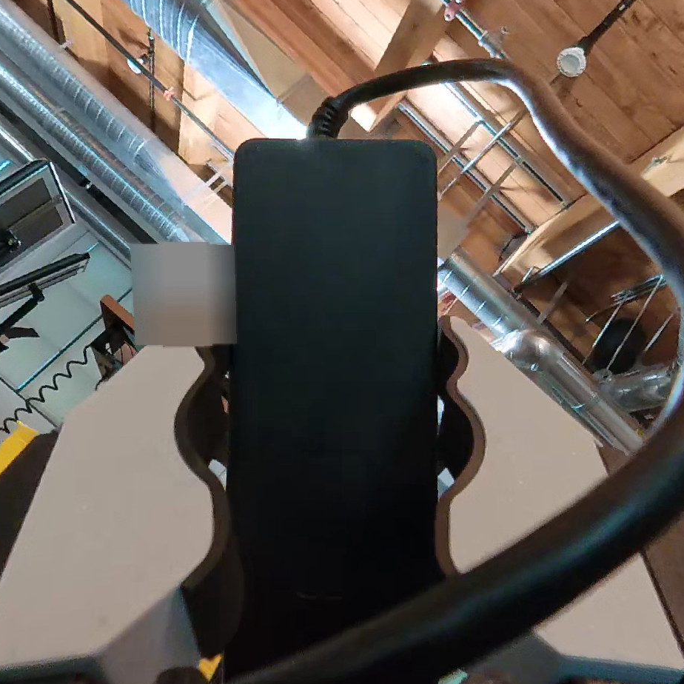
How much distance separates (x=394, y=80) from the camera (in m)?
0.156

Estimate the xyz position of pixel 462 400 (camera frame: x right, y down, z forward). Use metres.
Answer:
(0.022, 0.011, 0.106)

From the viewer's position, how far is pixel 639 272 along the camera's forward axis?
11.192 ft

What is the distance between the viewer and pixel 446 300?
3.649m

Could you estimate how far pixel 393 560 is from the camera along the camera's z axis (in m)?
0.128

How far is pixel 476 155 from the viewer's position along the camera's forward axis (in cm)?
354.0

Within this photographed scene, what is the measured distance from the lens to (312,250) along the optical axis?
0.128 meters

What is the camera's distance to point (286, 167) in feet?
0.421

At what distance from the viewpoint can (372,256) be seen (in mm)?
128

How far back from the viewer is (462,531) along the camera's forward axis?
3.00 inches
